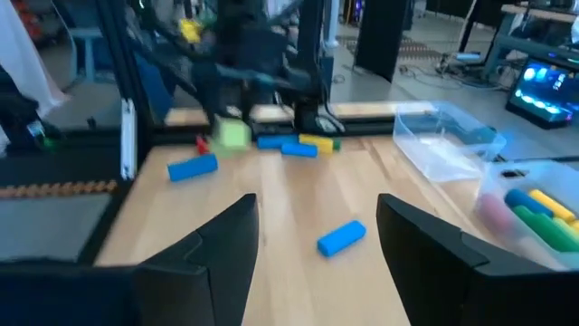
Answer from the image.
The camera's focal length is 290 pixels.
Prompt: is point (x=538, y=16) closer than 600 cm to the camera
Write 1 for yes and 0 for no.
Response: 1

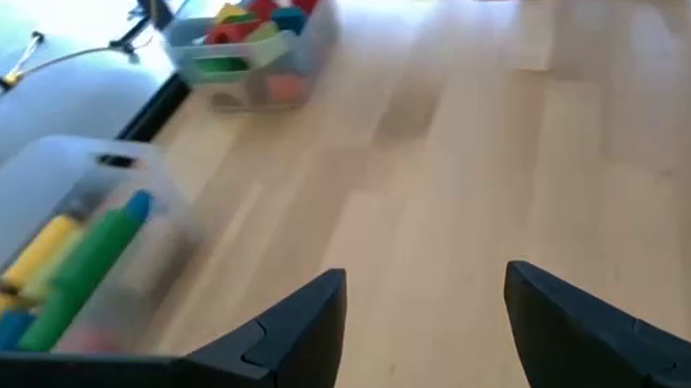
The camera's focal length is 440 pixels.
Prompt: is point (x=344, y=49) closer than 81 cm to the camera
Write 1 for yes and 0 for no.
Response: 1

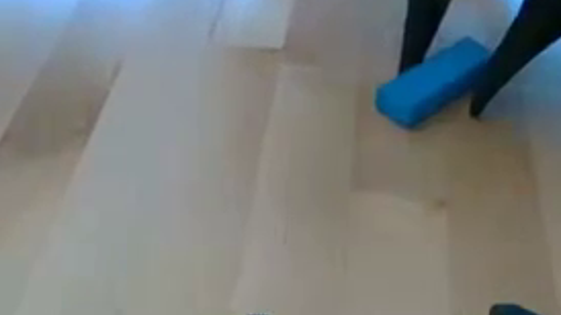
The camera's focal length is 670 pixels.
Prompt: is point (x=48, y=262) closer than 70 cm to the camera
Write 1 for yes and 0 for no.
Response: 1

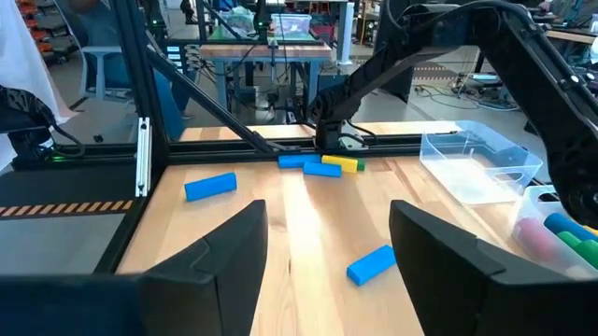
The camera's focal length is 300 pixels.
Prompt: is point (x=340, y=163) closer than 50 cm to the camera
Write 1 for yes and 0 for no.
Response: 0

